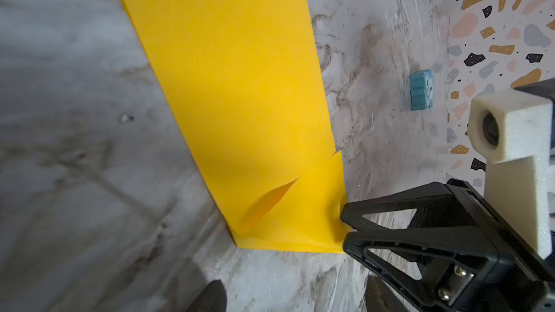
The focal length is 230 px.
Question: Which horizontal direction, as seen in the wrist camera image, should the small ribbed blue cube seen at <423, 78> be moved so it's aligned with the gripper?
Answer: Left.

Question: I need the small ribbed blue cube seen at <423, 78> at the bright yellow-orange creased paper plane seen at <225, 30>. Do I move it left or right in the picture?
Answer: Left.

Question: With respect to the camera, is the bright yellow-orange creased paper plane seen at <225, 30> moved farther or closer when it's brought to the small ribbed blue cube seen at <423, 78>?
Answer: Farther.

